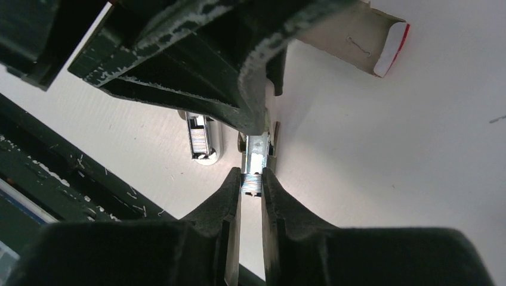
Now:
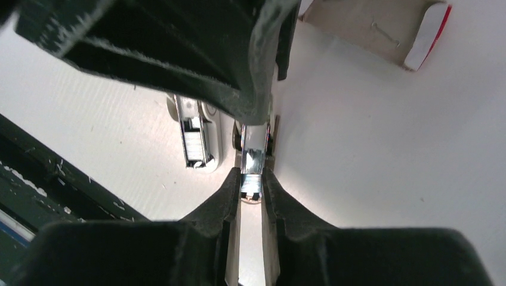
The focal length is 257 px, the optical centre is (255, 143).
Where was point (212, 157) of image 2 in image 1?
[214, 150]
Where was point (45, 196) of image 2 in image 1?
[68, 186]
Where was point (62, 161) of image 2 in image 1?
[82, 155]
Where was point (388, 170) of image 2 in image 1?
[363, 161]
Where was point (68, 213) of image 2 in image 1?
[88, 201]
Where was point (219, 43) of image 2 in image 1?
moved
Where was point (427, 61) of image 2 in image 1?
[394, 69]
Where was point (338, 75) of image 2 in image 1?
[320, 81]
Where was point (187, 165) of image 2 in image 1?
[193, 157]
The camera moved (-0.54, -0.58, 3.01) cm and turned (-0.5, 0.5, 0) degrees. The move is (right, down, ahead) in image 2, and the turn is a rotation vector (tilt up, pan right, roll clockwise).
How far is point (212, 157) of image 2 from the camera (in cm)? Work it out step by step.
Same point in image 1: (214, 150)
Lens distortion: small
Corrected for the turn = (214, 150) rotated by (0.5, -0.5, 0) degrees = (212, 148)
Disparity in y = 148 - 157 = -9 px, too small to triangulate
Depth by eye ~ 18.2 cm
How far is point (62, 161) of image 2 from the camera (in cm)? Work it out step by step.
Same point in image 1: (82, 155)
Lens distortion: small
Corrected for the turn = (82, 155) rotated by (0.5, -0.5, 0) degrees = (79, 153)
Disparity in x = 79 - 62 = 17 px
Pixels from centre = 79 - 255 = -176 px
Depth = (focal length * move right - pixels from centre * move ahead) / disparity = (257 * (-0.54) - (-176) * 3.01) / 17 = (-138.78 - (-529.76)) / 17 = 390.98 / 17 = 23.0 cm
